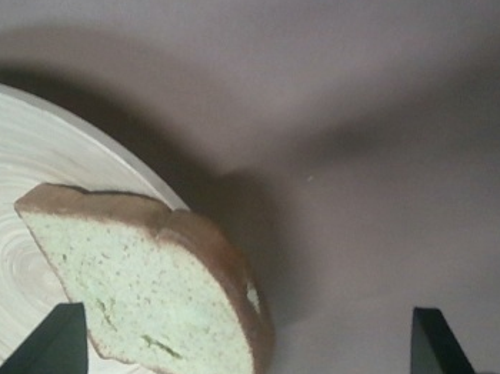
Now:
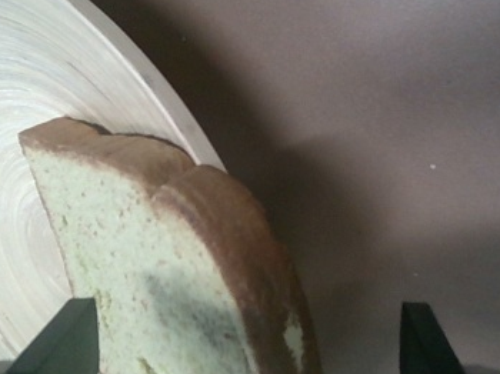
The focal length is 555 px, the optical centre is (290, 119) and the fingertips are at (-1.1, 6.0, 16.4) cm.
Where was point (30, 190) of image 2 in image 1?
[13, 238]
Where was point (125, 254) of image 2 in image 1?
[129, 272]
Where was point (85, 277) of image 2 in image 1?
[85, 293]
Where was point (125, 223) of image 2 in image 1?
[129, 253]
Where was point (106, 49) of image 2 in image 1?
[89, 143]
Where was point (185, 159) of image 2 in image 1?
[163, 207]
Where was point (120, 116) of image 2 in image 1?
[99, 180]
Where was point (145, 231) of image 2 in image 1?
[148, 256]
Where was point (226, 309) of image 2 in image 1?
[213, 289]
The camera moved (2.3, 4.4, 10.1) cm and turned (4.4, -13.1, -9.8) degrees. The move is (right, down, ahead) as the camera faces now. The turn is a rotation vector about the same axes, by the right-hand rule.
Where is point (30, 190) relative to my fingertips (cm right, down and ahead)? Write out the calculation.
Same point in image 1: (13, 238)
Lens distortion: small
Corrected for the turn = (13, 238) rotated by (-4.4, 13.1, 9.8) degrees = (136, 236)
Parallax in x = 136 − 30 = 106 px
Pixels from centre = 136 − 290 = -154 px
Depth = (focal length × move right − pixels from centre × move ahead) ÷ parallax = (555 × 2.3 − (-154) × 10.1) ÷ 106 = (1276.5 − (-1555.4)) ÷ 106 = 2831.9 ÷ 106 = 26.7 cm
Right of the camera ≈ -12.7 cm
Down from the camera ≈ 3.5 cm
Offset = (right, down, depth) − fingertips = (-12.7, 3.5, 26.7) − (-1.1, 6.0, 16.4) = (-11.6, -2.5, 10.3) cm
If I closed now, would that point be between the fingertips? no
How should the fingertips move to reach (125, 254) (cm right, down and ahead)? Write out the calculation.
Same point in image 1: (129, 272)
Lens distortion: small
Corrected for the turn = (129, 272) rotated by (-4.4, 13.1, 9.8) degrees = (231, 292)
Parallax in x = 231 − 125 = 106 px
Pixels from centre = 231 − 290 = -59 px
Depth = (focal length × move right − pixels from centre × move ahead) ÷ parallax = (555 × 2.3 − (-59) × 10.1) ÷ 106 = (1276.5 − (-595.9)) ÷ 106 = 1872.4 ÷ 106 = 17.7 cm
Right of the camera = (x − centre x) × depth ÷ focal length = (125 − 290) × 17.7 ÷ 555 = -5.3 cm
Down from the camera = (y − centre y) × depth ÷ focal length = (254 − 119) × 17.7 ÷ 555 = 4.3 cm
Offset = (right, down, depth) − fingertips = (-5.3, 4.3, 17.7) − (-1.1, 6.0, 16.4) = (-4.2, -1.7, 1.3) cm
If I closed now, would that point be between the fingertips? no
